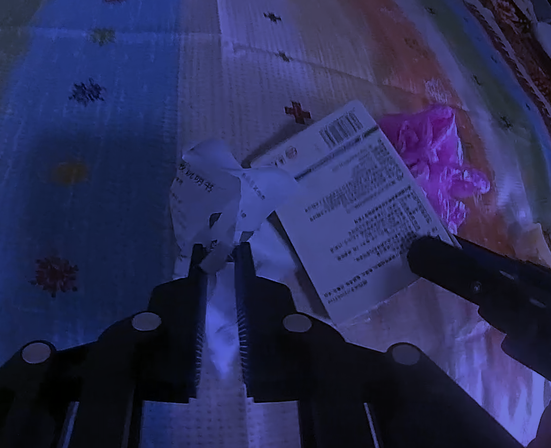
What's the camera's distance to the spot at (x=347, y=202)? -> 17.6 cm.
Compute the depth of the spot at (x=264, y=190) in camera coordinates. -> I'd estimate 13.0 cm.
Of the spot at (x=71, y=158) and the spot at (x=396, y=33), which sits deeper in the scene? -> The spot at (x=396, y=33) is deeper.
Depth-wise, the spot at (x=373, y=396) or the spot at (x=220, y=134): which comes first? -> Should be the spot at (x=373, y=396).
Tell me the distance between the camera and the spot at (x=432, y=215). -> I'd say 16.0 cm.
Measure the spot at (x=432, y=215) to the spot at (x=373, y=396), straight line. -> That's roughly 11.1 cm.
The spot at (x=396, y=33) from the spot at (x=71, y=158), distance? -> My estimate is 38.6 cm.
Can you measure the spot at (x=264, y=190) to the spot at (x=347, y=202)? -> About 6.1 cm apart.
